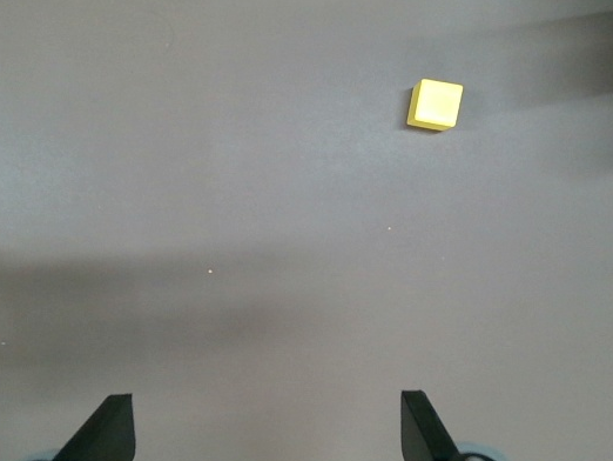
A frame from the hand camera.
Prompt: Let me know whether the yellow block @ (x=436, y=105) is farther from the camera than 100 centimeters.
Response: Nope

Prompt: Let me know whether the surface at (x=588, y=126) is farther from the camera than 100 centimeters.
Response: Nope

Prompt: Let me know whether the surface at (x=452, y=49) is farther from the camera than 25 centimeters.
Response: Yep

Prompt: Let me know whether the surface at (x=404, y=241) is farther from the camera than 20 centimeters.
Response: Yep

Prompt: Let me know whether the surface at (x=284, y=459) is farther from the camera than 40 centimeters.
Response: Yep

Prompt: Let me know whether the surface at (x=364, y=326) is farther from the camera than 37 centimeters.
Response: Yep

